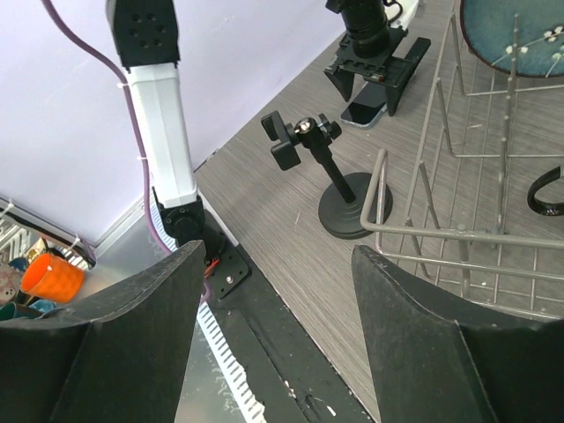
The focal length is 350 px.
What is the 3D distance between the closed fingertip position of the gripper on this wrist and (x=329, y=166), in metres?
0.303

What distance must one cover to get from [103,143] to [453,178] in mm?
667

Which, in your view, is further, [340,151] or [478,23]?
[340,151]

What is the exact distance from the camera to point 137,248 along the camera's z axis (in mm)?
725

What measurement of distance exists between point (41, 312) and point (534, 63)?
94.6 centimetres

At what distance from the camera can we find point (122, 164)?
76.4 cm

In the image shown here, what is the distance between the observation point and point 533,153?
0.430 metres

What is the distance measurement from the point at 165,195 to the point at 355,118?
35.2 cm

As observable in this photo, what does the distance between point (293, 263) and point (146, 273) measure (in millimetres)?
423

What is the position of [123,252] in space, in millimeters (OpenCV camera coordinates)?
(-345, 90, 743)

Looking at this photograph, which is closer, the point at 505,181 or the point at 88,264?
the point at 505,181

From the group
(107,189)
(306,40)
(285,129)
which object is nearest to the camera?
(285,129)

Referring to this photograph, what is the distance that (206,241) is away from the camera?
0.561 meters

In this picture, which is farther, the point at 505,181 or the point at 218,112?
the point at 218,112

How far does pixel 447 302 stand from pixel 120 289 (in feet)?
0.276

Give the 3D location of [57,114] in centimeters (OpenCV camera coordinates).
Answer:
(-43.0, -18.5, 65.0)

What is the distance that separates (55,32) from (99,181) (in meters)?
0.296

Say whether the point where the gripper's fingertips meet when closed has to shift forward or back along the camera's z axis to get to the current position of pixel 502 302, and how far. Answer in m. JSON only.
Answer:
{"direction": "forward", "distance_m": 0.210}

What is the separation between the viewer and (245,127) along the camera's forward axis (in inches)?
30.63

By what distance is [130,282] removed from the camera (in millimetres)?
98

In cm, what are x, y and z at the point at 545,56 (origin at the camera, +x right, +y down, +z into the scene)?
(33.0, -19.4, 42.9)

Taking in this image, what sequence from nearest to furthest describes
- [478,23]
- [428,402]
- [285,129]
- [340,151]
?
1. [428,402]
2. [285,129]
3. [478,23]
4. [340,151]

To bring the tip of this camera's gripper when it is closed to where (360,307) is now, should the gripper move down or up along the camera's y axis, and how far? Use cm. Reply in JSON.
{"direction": "down", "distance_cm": 1.9}

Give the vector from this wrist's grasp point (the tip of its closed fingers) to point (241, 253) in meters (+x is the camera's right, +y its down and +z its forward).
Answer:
(-0.067, 0.053, 0.432)

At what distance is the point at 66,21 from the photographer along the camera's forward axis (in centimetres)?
58.9

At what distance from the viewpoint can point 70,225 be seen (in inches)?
30.19

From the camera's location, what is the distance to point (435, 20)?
2.159 feet
